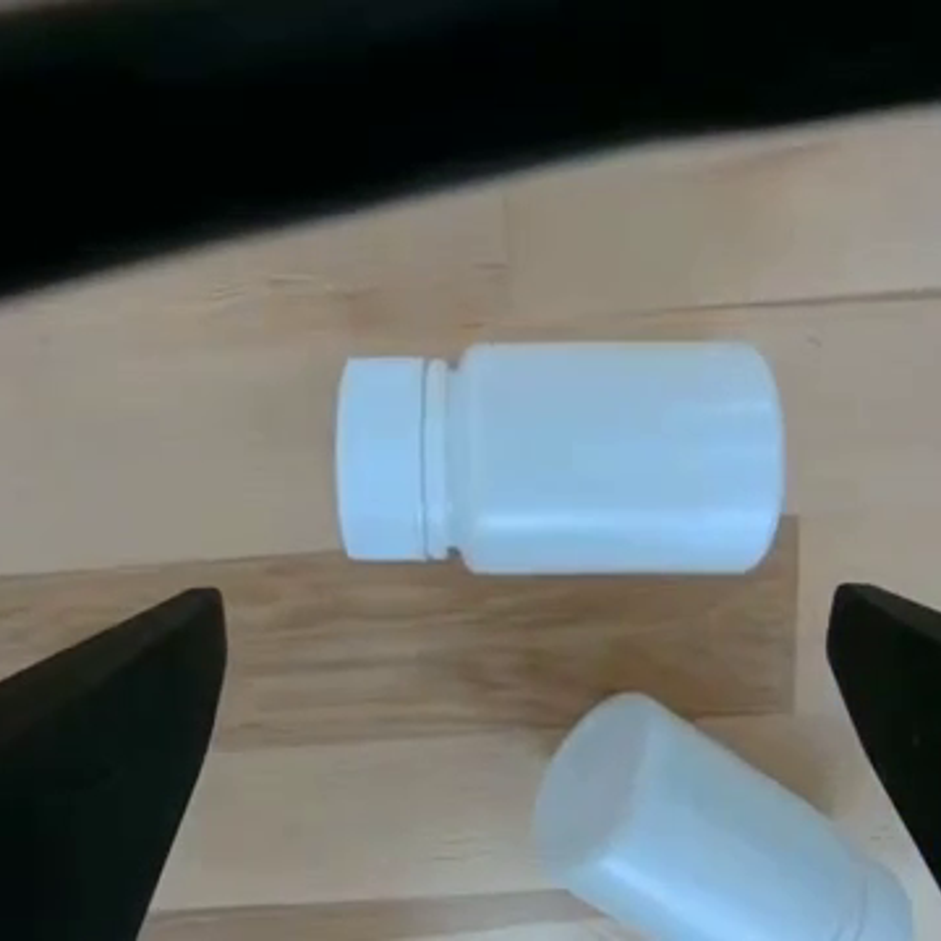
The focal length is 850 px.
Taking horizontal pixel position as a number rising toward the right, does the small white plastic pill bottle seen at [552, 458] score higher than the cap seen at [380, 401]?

yes

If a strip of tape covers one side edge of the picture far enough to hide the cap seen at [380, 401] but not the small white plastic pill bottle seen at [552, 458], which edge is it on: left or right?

left

